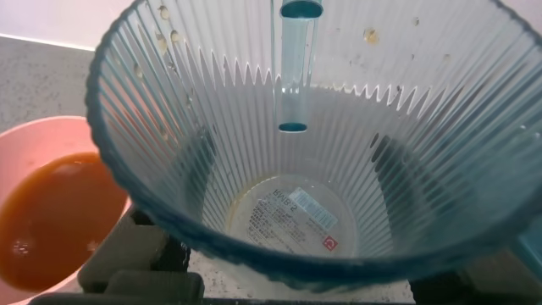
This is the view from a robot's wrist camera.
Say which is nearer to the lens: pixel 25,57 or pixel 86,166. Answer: pixel 86,166
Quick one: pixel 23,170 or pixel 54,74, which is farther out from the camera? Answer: pixel 54,74
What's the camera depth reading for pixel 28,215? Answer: 23.4 cm
